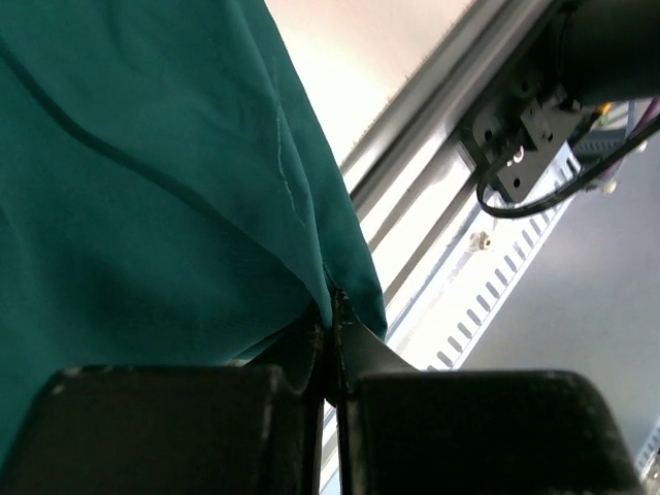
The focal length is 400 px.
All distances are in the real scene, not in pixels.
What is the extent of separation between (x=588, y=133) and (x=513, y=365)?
0.177m

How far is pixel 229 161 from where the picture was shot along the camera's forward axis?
160mm

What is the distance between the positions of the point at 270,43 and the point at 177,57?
0.121 ft

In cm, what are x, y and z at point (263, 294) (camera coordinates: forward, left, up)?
(16.9, 2.8, -2.1)

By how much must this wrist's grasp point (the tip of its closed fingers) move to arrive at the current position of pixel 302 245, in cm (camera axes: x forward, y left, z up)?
(0.6, 0.9, 1.7)

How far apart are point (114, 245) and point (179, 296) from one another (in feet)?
0.099

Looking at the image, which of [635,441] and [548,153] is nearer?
[548,153]

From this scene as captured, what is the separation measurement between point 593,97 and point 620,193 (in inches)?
4.90

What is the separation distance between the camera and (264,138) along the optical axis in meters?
0.162

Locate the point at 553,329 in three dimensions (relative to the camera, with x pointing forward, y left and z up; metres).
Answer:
(0.310, -0.172, -0.066)

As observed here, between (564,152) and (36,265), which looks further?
(564,152)

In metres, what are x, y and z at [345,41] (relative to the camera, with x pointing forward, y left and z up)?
(0.190, -0.007, 0.095)

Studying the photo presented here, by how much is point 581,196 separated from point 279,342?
287 mm

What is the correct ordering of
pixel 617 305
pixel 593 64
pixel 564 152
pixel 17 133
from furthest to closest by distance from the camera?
pixel 617 305 > pixel 564 152 > pixel 593 64 > pixel 17 133

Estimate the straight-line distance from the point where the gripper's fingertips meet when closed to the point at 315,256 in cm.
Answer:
1.4

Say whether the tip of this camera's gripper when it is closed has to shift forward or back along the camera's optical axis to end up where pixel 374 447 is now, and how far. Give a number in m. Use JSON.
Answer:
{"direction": "back", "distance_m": 0.117}

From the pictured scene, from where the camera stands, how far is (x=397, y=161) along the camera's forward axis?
221 millimetres

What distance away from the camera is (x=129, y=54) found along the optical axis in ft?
0.471

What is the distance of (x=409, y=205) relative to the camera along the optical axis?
0.745 ft

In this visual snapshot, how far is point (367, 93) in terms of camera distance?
0.201 meters

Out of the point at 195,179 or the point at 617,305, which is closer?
the point at 195,179

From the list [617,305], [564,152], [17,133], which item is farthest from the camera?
[617,305]

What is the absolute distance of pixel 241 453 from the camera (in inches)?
1.24

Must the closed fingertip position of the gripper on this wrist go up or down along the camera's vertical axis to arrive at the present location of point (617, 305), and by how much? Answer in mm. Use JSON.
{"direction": "down", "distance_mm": 37}

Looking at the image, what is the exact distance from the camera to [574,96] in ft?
0.804

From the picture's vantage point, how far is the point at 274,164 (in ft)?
0.532

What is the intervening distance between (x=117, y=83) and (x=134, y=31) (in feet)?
0.063
